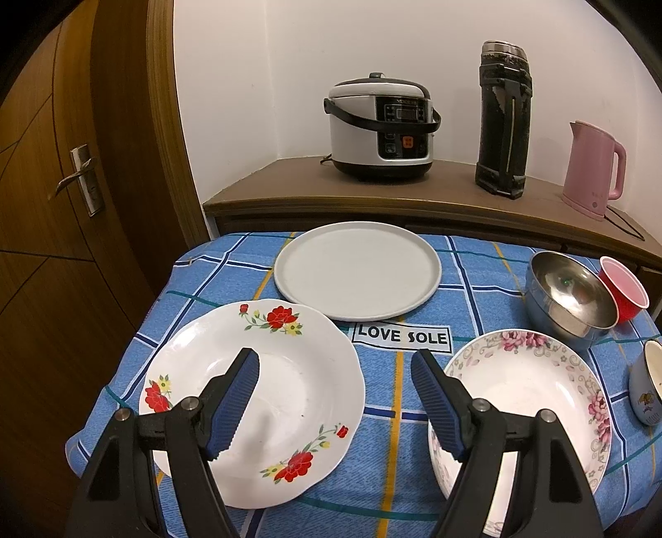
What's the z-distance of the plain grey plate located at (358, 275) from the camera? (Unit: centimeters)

The depth is 29.4 cm.

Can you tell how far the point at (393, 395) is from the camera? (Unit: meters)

0.178 m from the camera.

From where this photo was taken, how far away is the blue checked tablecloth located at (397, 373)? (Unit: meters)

Looks like 0.193 m.

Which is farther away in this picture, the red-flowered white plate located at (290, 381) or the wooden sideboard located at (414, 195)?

The wooden sideboard is farther.

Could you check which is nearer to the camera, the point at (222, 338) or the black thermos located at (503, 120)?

The point at (222, 338), it seems.

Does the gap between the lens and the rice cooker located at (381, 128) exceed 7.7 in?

yes

